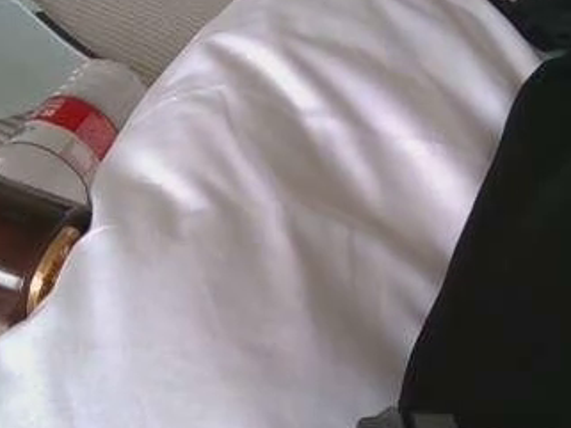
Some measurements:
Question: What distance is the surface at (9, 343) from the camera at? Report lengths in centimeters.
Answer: The camera is 25.8 cm from the surface at (9, 343).

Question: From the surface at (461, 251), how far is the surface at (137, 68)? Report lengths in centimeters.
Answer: roughly 42.4 cm

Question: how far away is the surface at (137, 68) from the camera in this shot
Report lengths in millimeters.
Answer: 656 mm.

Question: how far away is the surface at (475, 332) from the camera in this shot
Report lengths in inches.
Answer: About 11.3 in.

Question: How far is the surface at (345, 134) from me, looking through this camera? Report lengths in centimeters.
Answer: The surface at (345, 134) sits about 37.1 cm away.

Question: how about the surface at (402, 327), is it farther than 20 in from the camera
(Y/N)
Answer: N.

